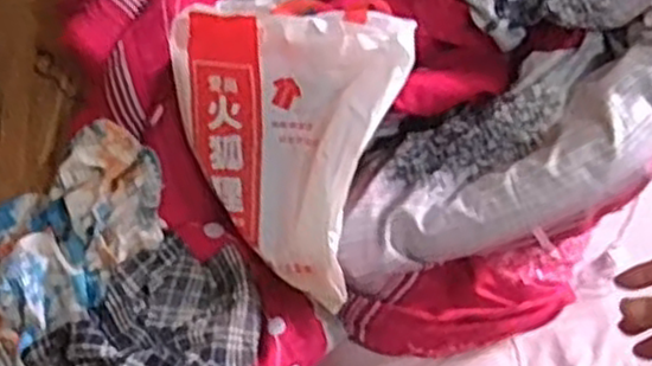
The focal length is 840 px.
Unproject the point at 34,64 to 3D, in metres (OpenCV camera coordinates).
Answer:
(-0.470, -0.191, 1.345)

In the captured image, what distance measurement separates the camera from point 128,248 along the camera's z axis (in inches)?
42.99

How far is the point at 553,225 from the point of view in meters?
1.042

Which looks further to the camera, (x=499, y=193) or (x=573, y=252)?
(x=573, y=252)

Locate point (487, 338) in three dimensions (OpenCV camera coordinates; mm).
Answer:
(220, 211, 1157)

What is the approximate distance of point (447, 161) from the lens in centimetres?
110.4

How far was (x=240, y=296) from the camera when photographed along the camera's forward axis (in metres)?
1.074

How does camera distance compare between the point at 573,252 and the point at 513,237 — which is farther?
the point at 573,252

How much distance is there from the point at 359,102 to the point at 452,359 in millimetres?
421

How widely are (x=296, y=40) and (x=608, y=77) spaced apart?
1.210ft

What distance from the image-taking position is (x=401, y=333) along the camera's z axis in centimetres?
111.8

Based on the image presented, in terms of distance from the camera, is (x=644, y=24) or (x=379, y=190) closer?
(x=644, y=24)

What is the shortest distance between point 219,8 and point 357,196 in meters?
0.311

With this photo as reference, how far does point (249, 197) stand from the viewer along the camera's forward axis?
43.34 inches

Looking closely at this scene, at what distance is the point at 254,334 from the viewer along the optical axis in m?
1.057

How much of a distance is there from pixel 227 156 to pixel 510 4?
15.77 inches

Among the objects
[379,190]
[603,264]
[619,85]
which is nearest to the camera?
[619,85]

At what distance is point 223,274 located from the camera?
1115mm

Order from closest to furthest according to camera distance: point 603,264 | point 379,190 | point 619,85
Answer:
point 619,85
point 379,190
point 603,264

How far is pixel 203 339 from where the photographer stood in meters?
1.040

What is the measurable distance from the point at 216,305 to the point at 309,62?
0.330 m

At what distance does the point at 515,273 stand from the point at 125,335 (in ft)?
1.660

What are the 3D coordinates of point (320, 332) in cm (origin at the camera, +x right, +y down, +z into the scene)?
(-0.7, 19.6, 110.7)
